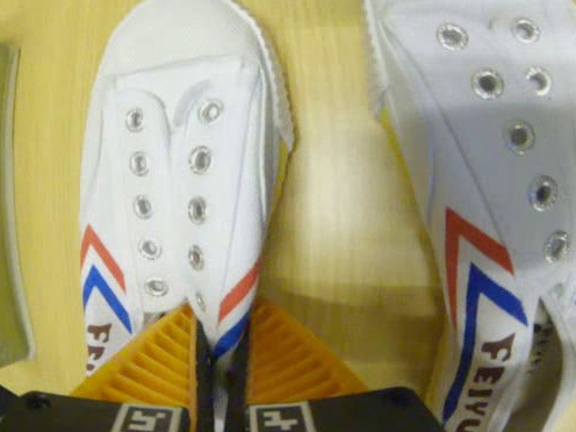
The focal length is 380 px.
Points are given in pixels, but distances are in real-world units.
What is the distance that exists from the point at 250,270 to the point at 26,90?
215 mm

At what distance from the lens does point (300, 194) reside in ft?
0.533

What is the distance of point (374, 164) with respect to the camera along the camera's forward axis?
15.4 cm

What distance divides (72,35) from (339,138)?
18.4 cm

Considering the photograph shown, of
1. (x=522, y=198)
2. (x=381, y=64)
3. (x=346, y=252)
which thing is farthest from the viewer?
(x=346, y=252)

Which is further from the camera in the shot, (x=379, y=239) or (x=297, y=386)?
(x=379, y=239)

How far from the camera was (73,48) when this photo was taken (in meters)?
0.186

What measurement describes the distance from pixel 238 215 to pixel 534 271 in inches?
3.53

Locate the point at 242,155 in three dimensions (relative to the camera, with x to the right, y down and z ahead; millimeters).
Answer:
(-14, -22, 116)

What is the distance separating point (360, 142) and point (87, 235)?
0.120 m

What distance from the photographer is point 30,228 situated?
208 millimetres

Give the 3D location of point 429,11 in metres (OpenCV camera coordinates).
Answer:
(0.046, -0.068, 0.094)

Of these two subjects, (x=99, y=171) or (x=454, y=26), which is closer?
(x=454, y=26)

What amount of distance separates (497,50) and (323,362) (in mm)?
114

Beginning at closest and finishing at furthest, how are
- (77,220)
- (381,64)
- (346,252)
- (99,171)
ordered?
(381,64)
(99,171)
(346,252)
(77,220)

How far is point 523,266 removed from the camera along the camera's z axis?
0.085 m

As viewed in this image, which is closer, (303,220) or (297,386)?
(297,386)

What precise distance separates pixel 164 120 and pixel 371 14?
8.3 centimetres

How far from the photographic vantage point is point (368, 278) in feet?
0.522

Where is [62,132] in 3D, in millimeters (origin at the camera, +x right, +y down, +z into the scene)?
(-134, -54, 193)

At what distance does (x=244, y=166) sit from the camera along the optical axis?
0.382 feet

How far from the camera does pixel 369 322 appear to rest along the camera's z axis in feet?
0.529

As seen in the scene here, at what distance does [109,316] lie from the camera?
0.455 ft
